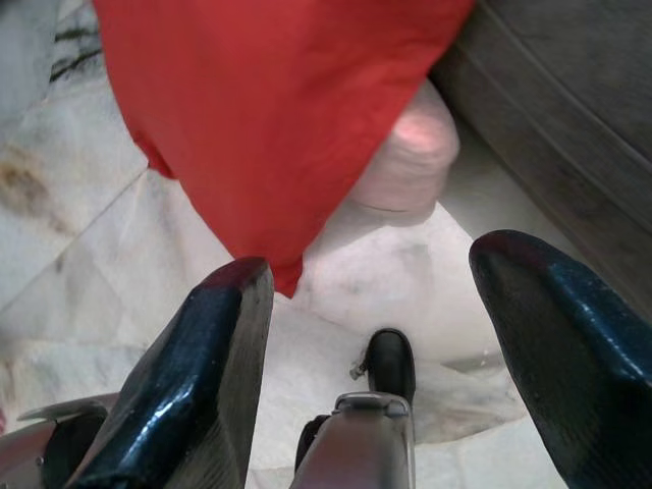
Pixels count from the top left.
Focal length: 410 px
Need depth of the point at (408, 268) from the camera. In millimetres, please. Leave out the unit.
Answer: 643
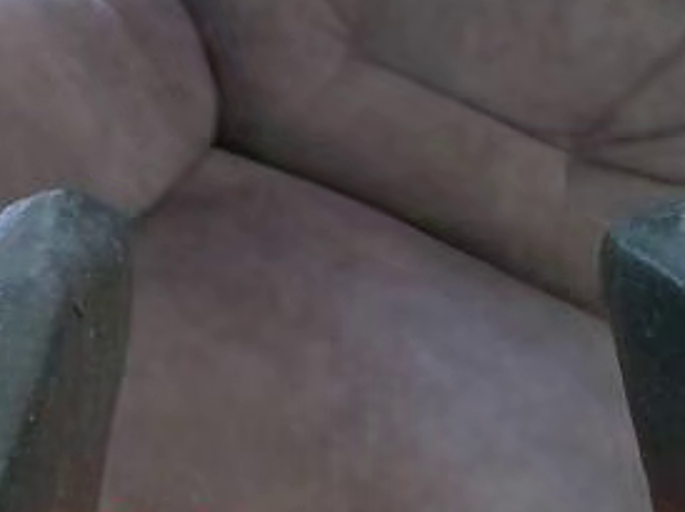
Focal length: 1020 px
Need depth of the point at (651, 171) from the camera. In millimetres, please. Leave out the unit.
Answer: 899
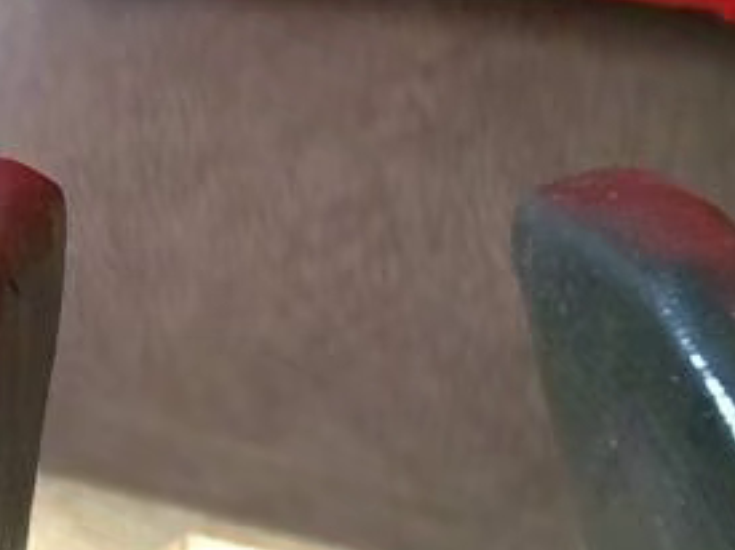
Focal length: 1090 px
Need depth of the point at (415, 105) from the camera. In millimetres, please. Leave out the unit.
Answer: 305
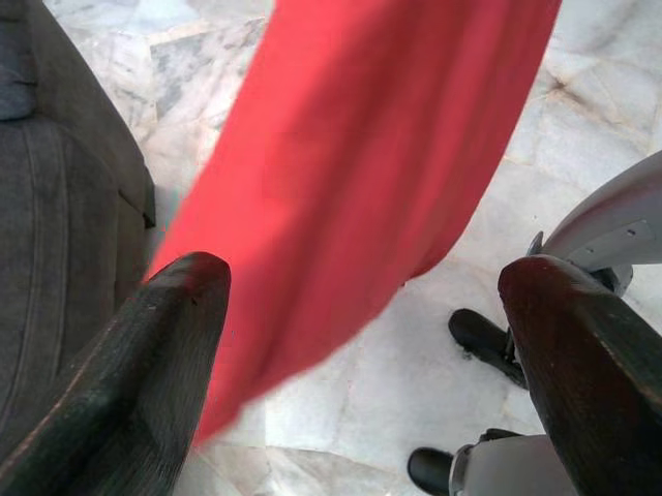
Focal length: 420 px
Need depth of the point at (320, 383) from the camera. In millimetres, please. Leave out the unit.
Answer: 722
